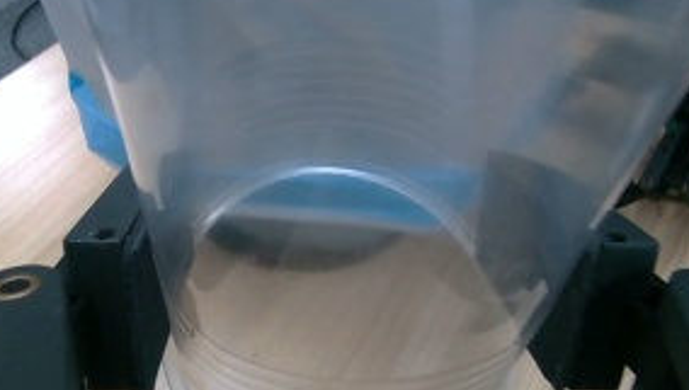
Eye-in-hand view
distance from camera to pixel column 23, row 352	60 millimetres
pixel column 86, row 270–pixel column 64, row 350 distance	19 millimetres
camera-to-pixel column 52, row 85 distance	422 millimetres
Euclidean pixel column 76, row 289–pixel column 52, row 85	414 millimetres
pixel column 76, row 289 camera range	78 millimetres
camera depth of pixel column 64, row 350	61 millimetres
